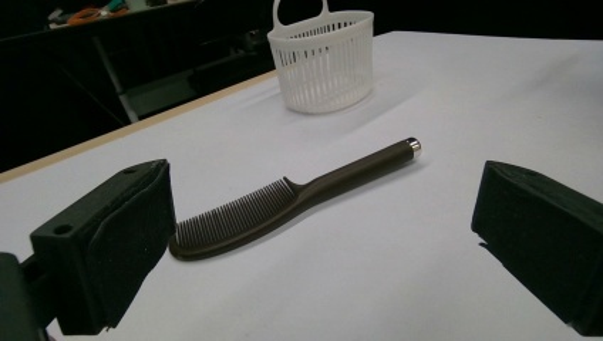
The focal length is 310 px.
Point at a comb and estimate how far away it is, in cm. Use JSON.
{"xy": [231, 225], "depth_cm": 23.4}
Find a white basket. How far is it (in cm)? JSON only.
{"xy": [320, 46], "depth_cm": 33.0}
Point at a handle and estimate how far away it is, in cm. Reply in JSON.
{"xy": [384, 161], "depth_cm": 25.9}
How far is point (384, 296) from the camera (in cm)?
17.7
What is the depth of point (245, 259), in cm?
21.4
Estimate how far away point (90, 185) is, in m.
0.324
